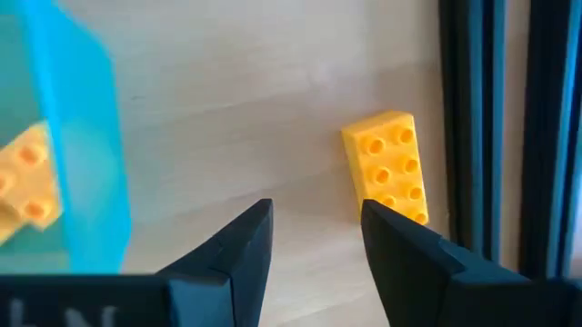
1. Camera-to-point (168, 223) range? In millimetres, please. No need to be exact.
about 161 mm
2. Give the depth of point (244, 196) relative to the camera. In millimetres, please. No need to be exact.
about 165 mm
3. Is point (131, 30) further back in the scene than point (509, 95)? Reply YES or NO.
NO
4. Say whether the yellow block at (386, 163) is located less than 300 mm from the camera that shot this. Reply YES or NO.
YES
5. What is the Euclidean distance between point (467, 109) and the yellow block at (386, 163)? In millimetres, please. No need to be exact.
about 57 mm
